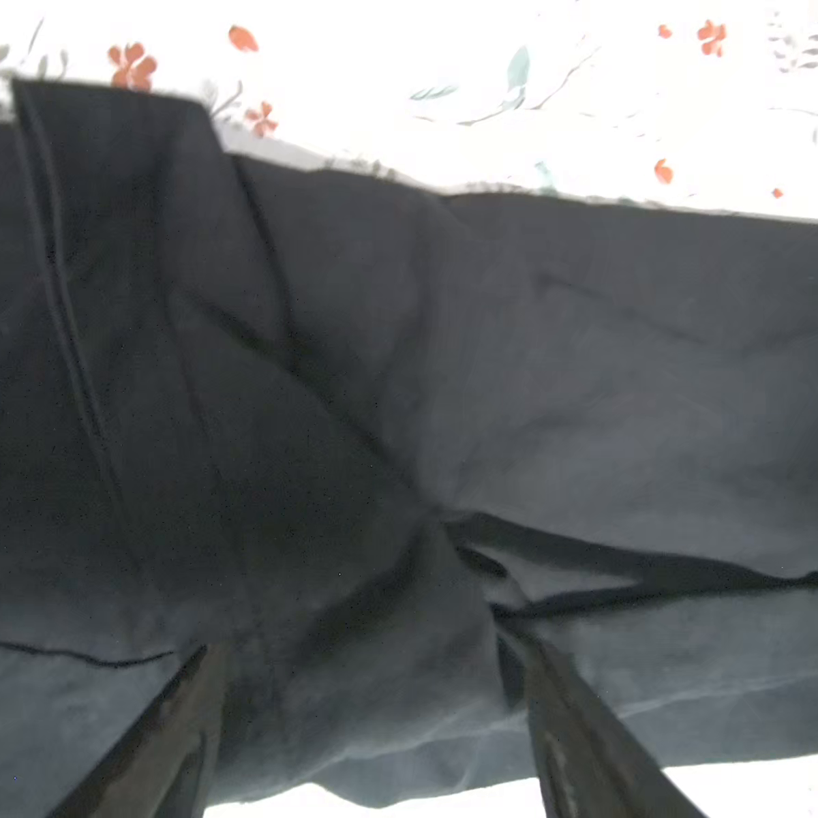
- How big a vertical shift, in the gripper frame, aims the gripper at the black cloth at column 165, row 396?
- 3.2 cm up
